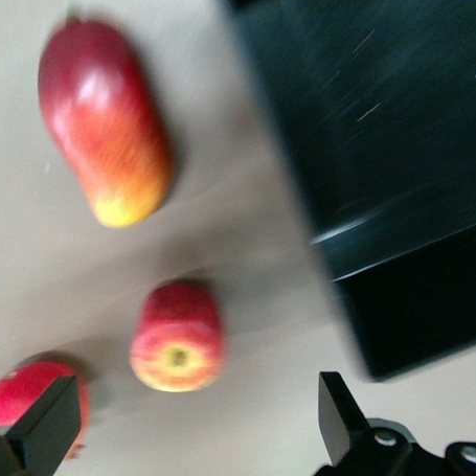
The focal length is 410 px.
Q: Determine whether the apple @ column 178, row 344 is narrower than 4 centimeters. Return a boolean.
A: False
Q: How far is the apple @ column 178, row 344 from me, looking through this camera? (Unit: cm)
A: 27.1
